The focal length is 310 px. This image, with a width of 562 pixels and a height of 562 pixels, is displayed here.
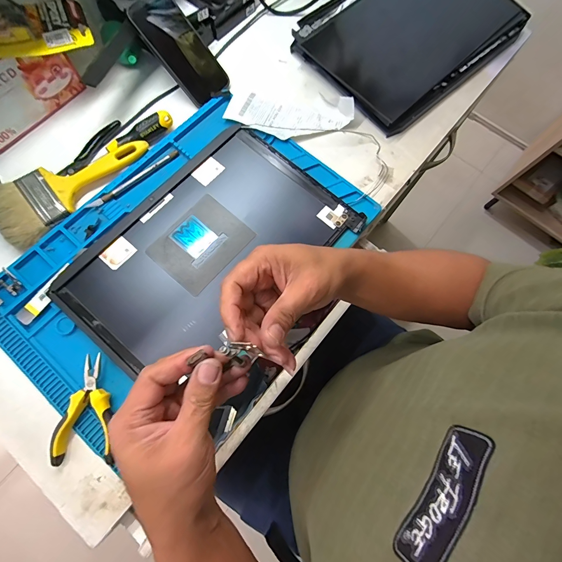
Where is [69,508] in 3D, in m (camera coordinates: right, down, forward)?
(-0.233, 0.250, 0.339)

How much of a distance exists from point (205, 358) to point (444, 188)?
138.9cm

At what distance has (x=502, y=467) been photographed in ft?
0.636

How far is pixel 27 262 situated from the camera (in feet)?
1.342

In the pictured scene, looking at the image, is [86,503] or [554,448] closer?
[554,448]

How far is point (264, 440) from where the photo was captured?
0.506m

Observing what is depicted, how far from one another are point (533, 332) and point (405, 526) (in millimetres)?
178

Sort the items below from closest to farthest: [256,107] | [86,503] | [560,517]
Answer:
[560,517]
[86,503]
[256,107]

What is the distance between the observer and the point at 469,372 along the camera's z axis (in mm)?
257

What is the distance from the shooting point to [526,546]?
163mm

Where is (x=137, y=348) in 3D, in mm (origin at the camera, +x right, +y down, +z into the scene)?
(-178, 84, 382)

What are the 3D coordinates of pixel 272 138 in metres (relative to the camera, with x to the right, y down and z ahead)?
(-0.013, -0.220, 0.475)

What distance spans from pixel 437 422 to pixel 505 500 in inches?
2.71

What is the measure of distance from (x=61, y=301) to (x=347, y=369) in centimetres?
39.2

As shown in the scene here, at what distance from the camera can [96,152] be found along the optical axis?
462 mm

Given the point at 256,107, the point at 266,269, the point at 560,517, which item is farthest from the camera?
the point at 256,107

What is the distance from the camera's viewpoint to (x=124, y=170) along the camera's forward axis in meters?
0.457

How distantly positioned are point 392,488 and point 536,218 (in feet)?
4.378

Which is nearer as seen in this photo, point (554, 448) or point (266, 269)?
point (554, 448)

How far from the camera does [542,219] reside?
45.46 inches

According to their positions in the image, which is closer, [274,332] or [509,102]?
[274,332]

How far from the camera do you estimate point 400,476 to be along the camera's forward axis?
245 mm

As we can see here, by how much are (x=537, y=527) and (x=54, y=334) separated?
1.582 feet
